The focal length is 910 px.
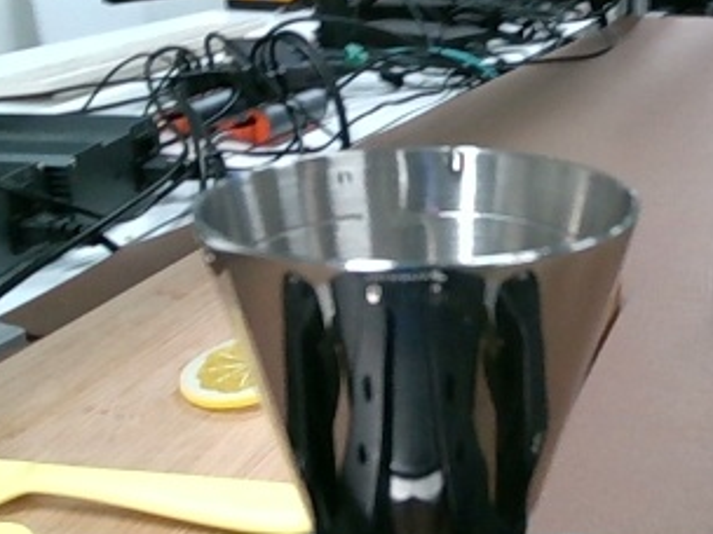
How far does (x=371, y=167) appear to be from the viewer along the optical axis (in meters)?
0.117

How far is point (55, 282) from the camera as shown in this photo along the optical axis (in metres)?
0.552

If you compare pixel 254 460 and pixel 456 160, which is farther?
pixel 254 460

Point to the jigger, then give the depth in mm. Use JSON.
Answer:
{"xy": [418, 317], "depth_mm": 80}

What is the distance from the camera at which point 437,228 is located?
0.374 feet

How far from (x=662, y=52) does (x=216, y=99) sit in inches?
23.88

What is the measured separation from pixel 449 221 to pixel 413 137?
70.2 cm

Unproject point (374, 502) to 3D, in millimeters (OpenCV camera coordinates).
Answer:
(2, 23, 92)

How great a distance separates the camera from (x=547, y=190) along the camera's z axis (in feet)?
0.354

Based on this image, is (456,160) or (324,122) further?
(324,122)

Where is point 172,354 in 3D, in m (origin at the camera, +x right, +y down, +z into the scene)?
(-0.079, 0.037, 0.425)

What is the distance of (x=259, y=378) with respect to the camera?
9.4cm

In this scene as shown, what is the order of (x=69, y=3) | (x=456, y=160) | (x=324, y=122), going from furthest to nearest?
(x=69, y=3), (x=324, y=122), (x=456, y=160)

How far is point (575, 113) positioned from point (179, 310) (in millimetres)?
505

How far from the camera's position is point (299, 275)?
0.266 feet

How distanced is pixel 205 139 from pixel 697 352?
454mm

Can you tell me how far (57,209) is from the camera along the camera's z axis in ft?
1.954

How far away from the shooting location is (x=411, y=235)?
4.51 inches
